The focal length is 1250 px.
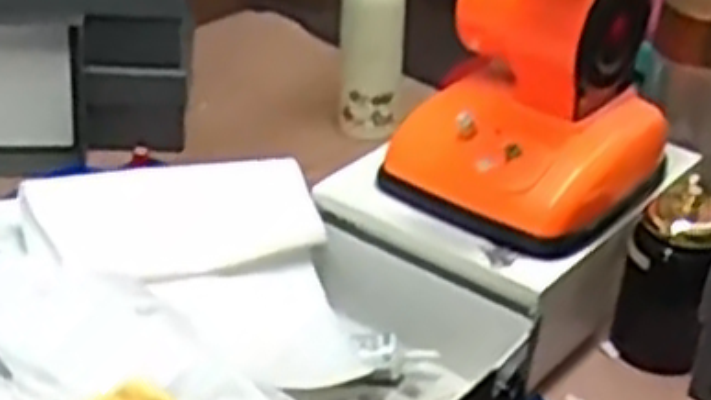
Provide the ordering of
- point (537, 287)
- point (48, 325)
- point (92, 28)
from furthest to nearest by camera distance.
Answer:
point (92, 28)
point (537, 287)
point (48, 325)

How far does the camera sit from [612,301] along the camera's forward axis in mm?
1008

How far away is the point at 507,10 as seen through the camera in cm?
100.6

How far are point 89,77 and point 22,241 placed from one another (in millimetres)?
301

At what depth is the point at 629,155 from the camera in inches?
39.78

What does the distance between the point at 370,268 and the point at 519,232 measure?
0.127 m

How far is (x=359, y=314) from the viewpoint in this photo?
3.411 feet

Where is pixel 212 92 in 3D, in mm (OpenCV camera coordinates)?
(-175, -131, 1519)

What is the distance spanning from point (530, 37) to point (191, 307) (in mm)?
340

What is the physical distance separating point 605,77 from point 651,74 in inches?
4.99

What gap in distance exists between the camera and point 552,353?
3.449 ft

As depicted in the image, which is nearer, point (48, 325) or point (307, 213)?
point (48, 325)

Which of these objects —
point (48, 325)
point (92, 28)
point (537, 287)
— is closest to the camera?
point (48, 325)

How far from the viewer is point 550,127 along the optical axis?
95.6 centimetres

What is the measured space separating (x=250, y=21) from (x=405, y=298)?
0.572 meters

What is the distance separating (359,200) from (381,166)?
0.111ft

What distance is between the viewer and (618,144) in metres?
0.994

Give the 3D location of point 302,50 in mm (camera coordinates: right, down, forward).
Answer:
(-61, -171, 1423)

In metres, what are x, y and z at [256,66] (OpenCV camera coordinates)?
(-0.117, -0.157, 1.475)

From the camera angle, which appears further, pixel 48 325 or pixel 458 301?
pixel 458 301

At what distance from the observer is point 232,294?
0.990 metres

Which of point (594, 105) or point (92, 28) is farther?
point (92, 28)

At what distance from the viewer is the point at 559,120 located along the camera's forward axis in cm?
96.4
